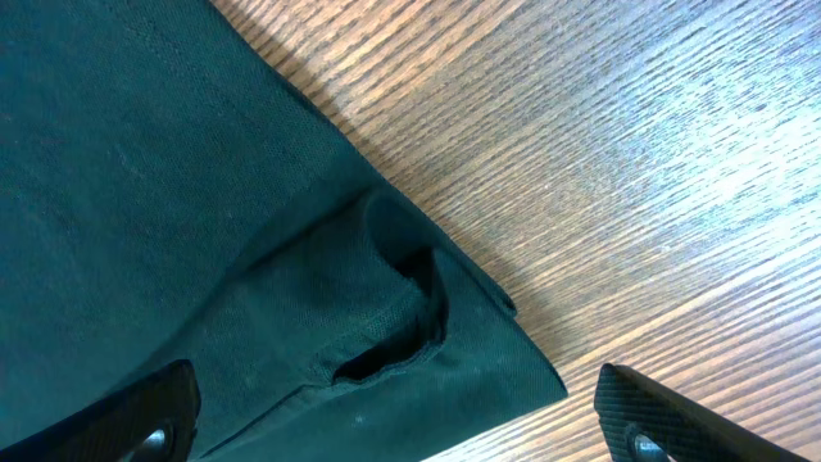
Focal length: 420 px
Move the end effector until it points at the garment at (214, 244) — how far in each direction, sideways and vertical? Answer in centimeters. A rough figure will do.
left 7; up 1
How far off is the garment from whoever took this picture? Answer in centimeters. A rough figure will do.
14
